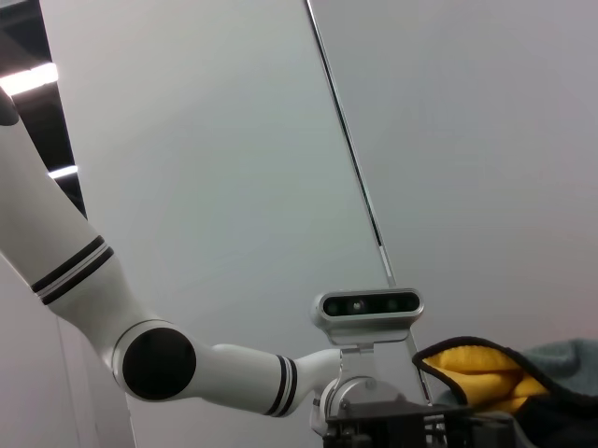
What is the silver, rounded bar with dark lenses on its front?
A camera module.
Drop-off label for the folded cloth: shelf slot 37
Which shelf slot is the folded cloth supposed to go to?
Slot 37
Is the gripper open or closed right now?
Can't tell; its fingers aren't clearly visible.
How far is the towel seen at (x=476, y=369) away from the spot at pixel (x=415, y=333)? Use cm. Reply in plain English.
About 16.1cm apart.
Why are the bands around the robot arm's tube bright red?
They're black, not red.
